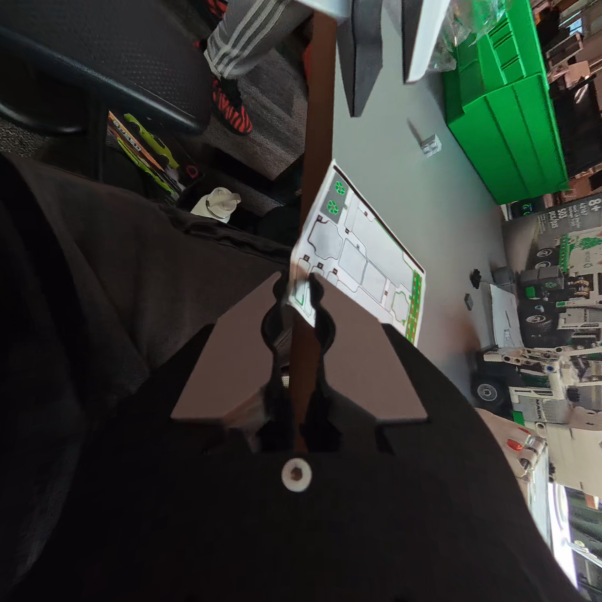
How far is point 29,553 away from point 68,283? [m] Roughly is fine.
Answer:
It comes to 0.15m.
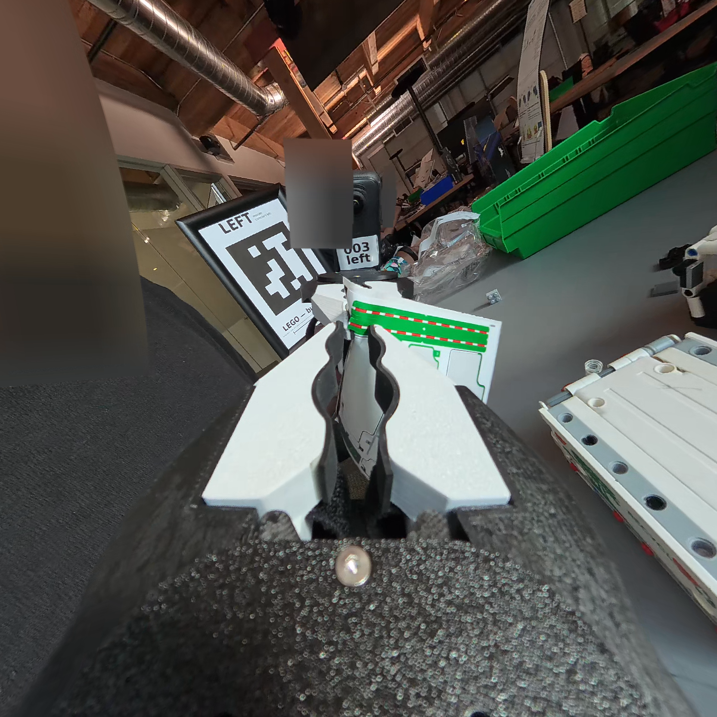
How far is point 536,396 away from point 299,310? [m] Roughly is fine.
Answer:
It comes to 0.48m.
